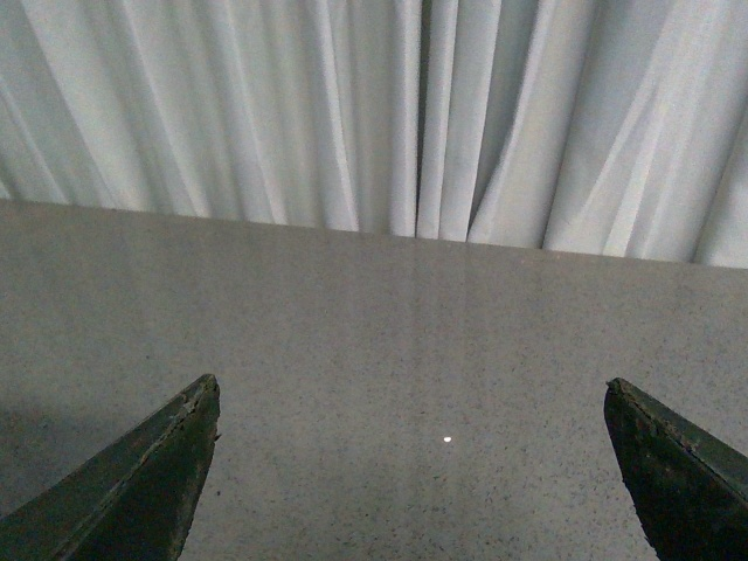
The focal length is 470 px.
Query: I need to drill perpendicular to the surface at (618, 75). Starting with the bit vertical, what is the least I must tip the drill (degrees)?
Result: About 87 degrees.
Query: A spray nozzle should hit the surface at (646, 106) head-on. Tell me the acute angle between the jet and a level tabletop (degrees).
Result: About 9 degrees.
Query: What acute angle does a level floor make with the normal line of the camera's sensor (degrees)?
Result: About 32 degrees.
